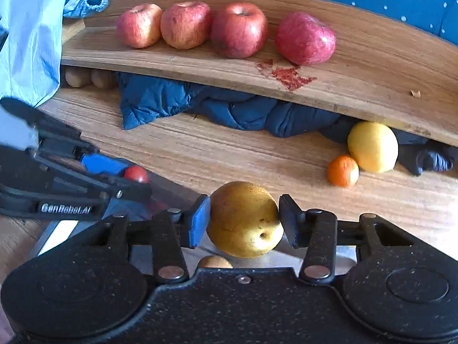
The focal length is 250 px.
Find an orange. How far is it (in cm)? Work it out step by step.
Pixel: (342, 171)
Edges: (342, 155), (342, 187)
Span in the image = 187 - 155 = 32 px
Real span ≈ 3.2 cm
Depth = focal length * real span / span in the image = 250 * 3.2 / 32 = 25.0 cm
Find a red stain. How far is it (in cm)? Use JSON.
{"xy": [290, 78], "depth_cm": 26.0}
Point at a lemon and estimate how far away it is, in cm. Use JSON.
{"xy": [373, 147], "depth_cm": 23.4}
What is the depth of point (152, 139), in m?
0.288
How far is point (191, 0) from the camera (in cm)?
29.8
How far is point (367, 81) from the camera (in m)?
0.265
